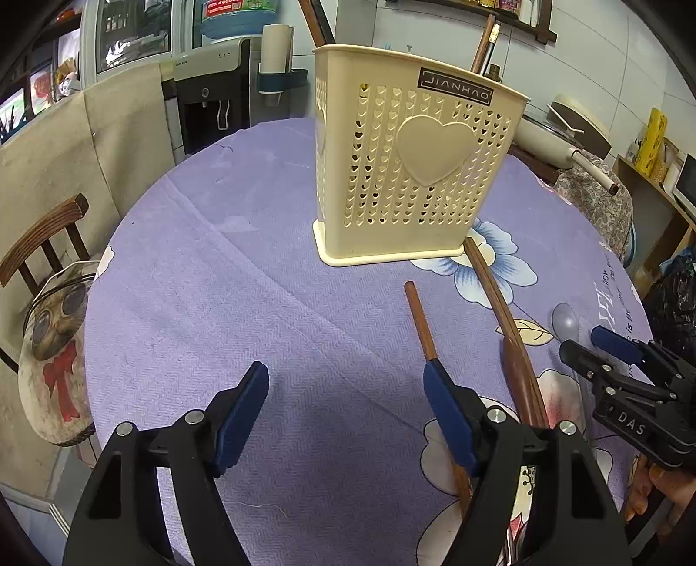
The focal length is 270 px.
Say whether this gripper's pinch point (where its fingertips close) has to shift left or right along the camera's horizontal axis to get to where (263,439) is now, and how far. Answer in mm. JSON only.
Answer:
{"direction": "left", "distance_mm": 44}

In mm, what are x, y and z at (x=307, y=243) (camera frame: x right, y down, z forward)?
(-34, -41, 219)

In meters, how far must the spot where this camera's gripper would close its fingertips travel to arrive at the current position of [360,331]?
0.041

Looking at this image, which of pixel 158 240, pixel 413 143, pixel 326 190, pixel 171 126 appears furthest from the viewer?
pixel 171 126

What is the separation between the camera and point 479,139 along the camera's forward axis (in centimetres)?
14.2

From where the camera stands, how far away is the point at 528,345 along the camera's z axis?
6.72 inches

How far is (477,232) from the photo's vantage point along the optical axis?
0.259m

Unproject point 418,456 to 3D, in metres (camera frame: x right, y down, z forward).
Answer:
(0.038, 0.087, 0.120)

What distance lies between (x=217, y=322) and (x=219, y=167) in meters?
0.260

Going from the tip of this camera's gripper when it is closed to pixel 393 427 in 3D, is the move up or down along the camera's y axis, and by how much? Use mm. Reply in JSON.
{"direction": "down", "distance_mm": 38}

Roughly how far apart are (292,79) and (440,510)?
0.944 m

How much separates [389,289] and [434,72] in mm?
150

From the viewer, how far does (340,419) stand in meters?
0.132

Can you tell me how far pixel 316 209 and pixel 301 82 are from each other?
2.438 feet

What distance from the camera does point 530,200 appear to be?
0.337 metres

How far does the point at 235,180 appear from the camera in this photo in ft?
0.940

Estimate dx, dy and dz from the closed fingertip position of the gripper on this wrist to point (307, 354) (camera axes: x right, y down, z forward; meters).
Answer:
(-0.024, 0.002, 0.025)

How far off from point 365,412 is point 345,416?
0.037 ft

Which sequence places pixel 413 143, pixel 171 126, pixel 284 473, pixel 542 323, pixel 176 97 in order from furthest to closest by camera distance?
1. pixel 171 126
2. pixel 176 97
3. pixel 542 323
4. pixel 413 143
5. pixel 284 473

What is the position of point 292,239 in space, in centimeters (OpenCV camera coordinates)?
(-4.7, -4.6, 22.1)

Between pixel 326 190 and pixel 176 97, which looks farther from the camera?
pixel 176 97

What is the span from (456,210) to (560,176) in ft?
2.542

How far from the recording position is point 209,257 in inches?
7.88

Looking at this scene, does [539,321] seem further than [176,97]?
No

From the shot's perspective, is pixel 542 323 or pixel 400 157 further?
pixel 542 323

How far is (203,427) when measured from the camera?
0.211 feet

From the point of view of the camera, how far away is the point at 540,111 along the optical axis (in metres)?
0.738
